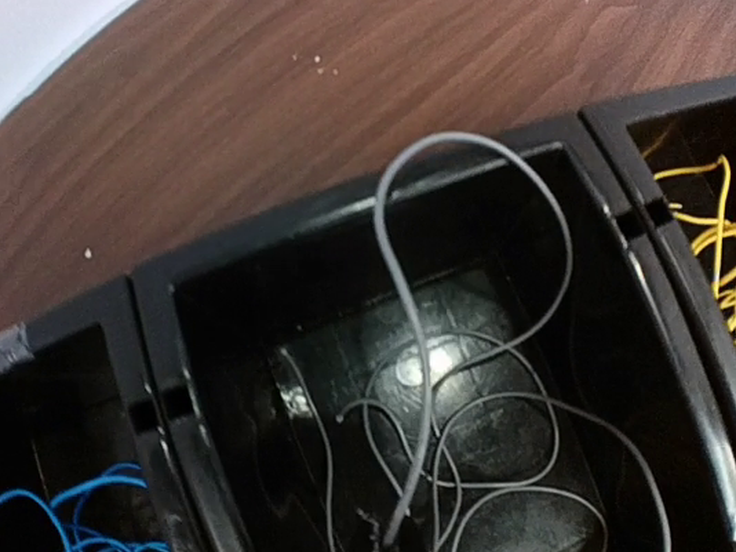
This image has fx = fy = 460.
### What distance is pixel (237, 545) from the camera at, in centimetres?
8.3 centimetres

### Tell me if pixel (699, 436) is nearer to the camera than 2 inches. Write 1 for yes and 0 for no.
0

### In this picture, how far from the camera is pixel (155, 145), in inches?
8.0 inches

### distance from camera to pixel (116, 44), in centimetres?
22.9 centimetres

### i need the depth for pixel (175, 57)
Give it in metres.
0.221 metres

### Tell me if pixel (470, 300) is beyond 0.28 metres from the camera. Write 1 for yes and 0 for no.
0

